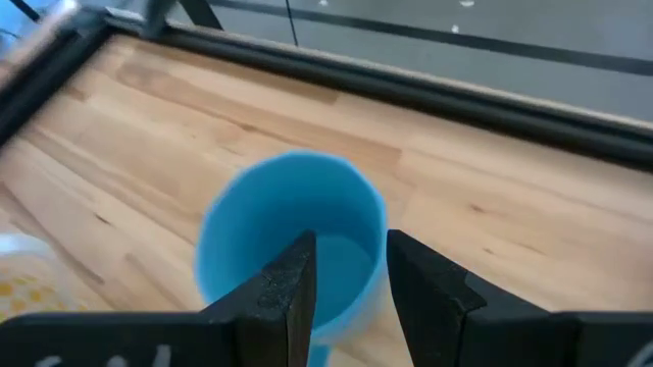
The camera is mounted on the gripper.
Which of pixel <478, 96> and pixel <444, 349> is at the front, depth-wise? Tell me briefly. Pixel <444, 349> is nearer.
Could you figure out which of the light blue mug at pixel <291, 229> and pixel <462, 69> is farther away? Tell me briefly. Looks like pixel <462, 69>.
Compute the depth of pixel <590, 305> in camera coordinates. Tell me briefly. It's about 7.3 in away.
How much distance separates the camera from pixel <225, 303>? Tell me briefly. About 2.4 in from the camera.
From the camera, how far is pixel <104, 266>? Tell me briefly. 10.9 in from the camera.
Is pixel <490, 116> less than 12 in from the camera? yes
